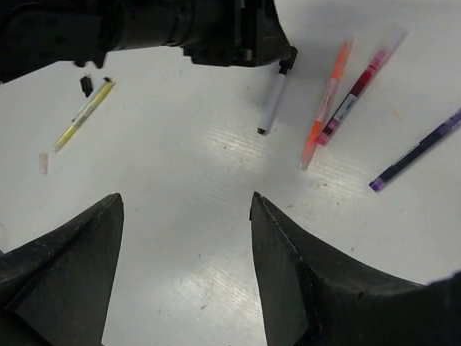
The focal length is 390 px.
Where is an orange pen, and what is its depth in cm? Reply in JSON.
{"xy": [343, 55], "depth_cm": 41.7}
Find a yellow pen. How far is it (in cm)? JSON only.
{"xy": [109, 83], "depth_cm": 58.1}
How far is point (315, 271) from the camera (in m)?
0.08
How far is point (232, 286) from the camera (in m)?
0.42
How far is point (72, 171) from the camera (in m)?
0.58
